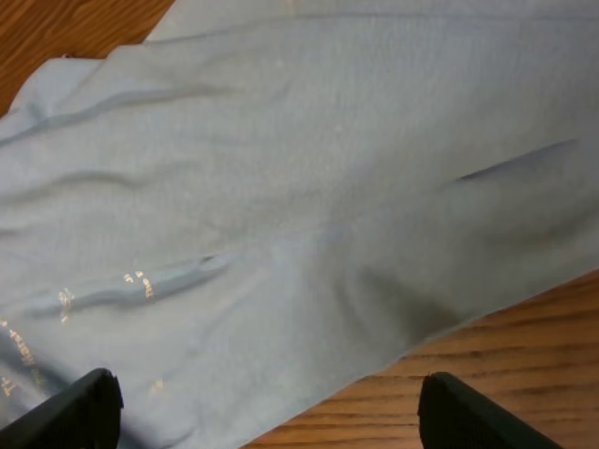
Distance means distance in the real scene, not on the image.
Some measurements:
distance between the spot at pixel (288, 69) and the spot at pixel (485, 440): 15.9 centimeters.
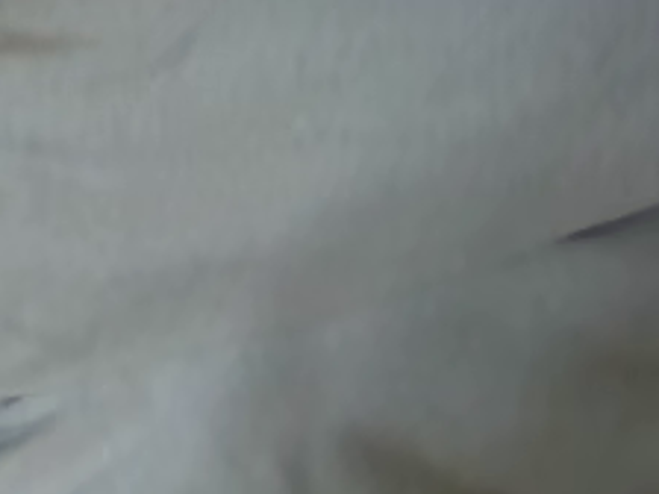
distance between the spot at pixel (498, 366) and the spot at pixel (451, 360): 0.8 centimeters.
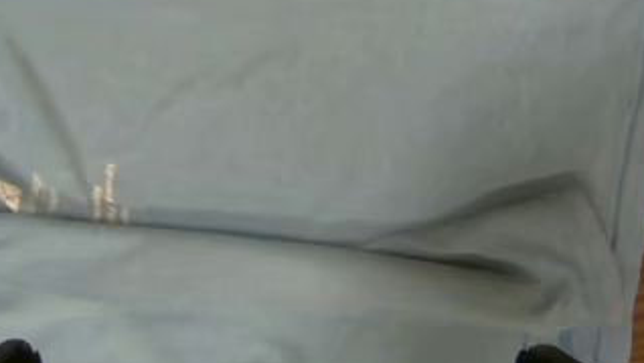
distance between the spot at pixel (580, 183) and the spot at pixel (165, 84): 20.6 centimeters.
